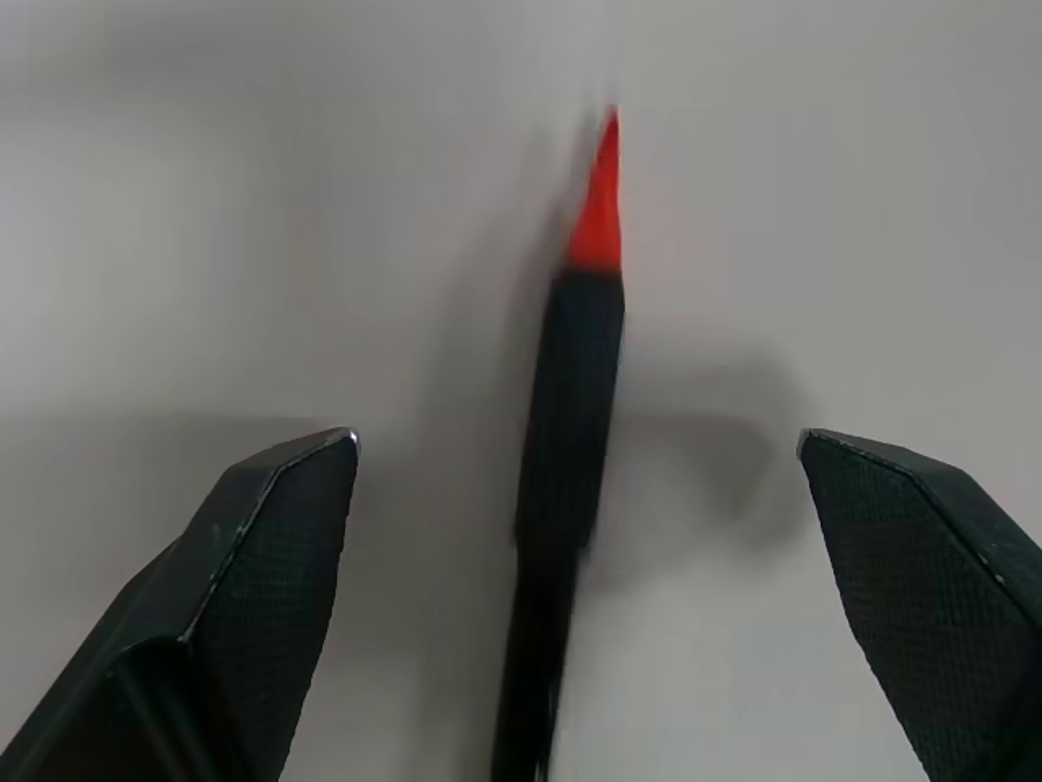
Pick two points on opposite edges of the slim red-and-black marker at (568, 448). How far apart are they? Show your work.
True size ≈ 1.3 cm
Opposite edges: (525, 442), (605, 454)
Size in pixels = √((605 - 525)² + (454 - 442)²) = 81 px
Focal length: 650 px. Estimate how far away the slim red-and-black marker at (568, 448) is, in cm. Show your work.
Distance from the camera = focal length × true size / size in pixels = 650 × 1.3 / 81 = 10.4 cm
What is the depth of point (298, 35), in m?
0.10
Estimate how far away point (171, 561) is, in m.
0.06
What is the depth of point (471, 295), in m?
0.10
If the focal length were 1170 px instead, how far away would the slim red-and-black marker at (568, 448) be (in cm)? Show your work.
Distance from the camera = focal length × true size / size in pixels = 1170 × 1.3 / 81 = 18.8 cm
